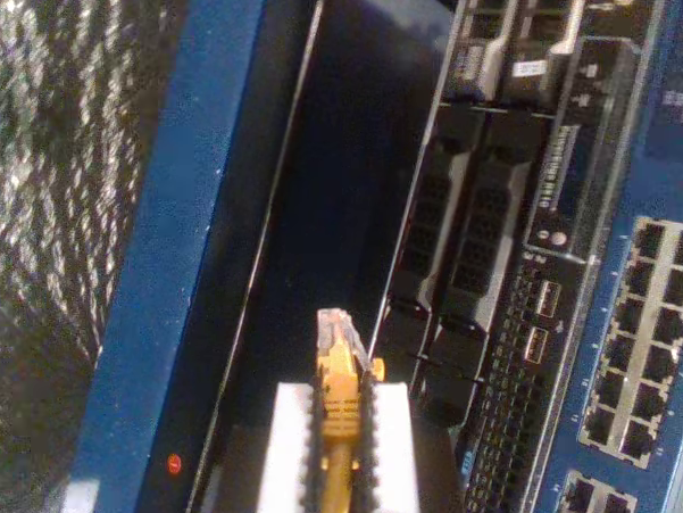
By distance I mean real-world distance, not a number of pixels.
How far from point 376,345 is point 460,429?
0.054 m

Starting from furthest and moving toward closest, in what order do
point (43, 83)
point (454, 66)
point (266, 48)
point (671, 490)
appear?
point (266, 48), point (454, 66), point (43, 83), point (671, 490)

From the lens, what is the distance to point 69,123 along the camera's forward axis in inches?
11.01

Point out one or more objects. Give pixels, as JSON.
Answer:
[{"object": "cable", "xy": [338, 408]}]

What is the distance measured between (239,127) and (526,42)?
0.144m

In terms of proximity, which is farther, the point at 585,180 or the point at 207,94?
the point at 207,94

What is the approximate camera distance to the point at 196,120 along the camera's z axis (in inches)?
12.82

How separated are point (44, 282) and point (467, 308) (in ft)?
0.572

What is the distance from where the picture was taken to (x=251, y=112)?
34.9 cm

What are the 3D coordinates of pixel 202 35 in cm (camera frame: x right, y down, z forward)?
(-6.4, -10.1, 31.9)

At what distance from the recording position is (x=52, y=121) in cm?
27.4

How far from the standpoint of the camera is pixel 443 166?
298mm

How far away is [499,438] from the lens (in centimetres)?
26.6

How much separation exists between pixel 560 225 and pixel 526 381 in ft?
0.199

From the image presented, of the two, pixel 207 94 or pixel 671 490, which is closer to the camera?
pixel 671 490

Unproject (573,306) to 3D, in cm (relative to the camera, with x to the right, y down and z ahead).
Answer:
(8.6, 1.9, 25.9)

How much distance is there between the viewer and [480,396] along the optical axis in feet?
0.896

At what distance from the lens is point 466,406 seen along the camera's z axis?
275mm
